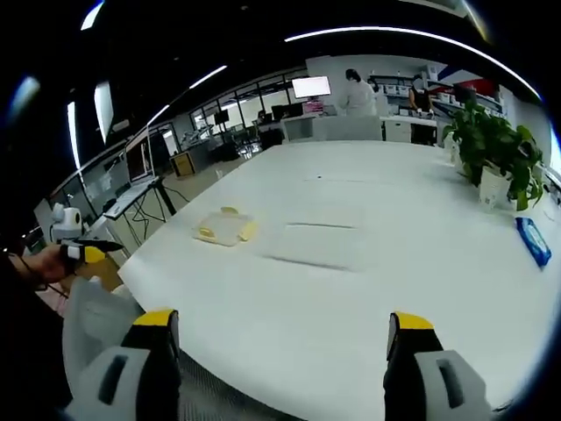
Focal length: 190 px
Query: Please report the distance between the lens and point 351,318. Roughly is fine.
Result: 21 centimetres
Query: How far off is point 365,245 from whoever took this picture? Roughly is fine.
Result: 31 centimetres
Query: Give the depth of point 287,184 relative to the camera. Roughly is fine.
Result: 61 centimetres
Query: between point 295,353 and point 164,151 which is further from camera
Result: Point 164,151
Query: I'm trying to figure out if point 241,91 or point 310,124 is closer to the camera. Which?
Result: Point 310,124
